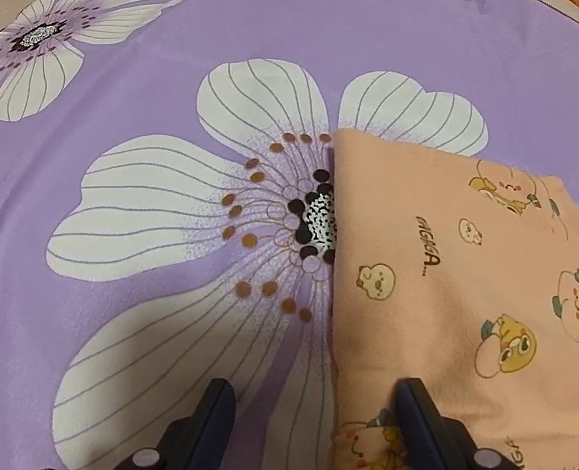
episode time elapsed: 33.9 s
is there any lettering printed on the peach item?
Yes, there's a short dark word printed on it.
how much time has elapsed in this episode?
33.9 s have elapsed.
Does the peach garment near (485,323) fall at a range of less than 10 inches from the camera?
Yes
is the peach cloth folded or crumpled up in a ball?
folded, lying flat
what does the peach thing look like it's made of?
soft fabric
